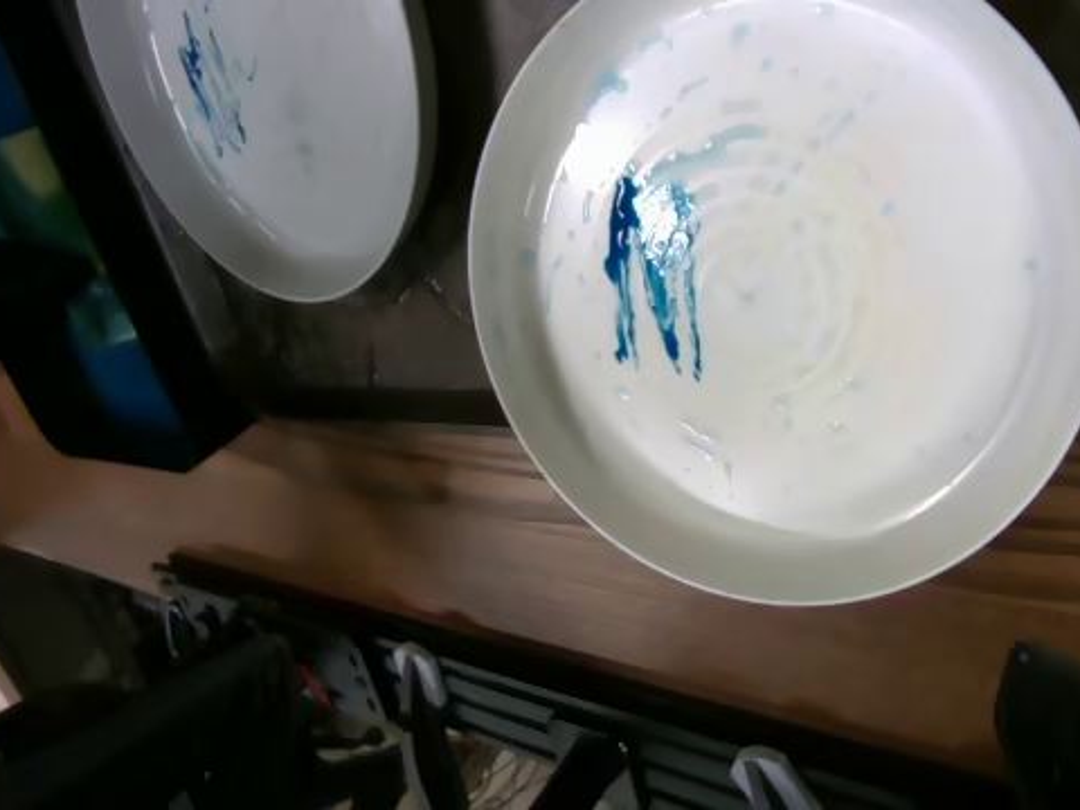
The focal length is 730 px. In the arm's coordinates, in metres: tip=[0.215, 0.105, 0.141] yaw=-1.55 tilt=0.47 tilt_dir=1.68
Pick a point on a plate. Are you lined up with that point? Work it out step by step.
Plate: at (793, 273)
Spot straight below the gripper: (873, 329)
Error right in the picture ≈ -0.025 m
Error up in the picture ≈ 0.012 m
Picture right, in the arm's axes = (cos(yaw), sin(yaw)) = (cos(-1.55), sin(-1.55)) = (0.021, -1.000)
Picture up, in the arm's axes = (-sin(yaw), cos(yaw)) = (1.000, 0.021)
Move = error right × picture right + error up × picture up = -0.025 × (0.021, -1.000) + 0.012 × (1.000, 0.021) = (0.011, 0.025) m
Target = tip + move = (0.215, 0.105) + (0.011, 0.025) = (0.226, 0.130) m
Distance to move = √(0.011² + 0.025²) = 0.027 m
Lined up (within 0.02 m)? 0.027 ≥ 0.02, so no
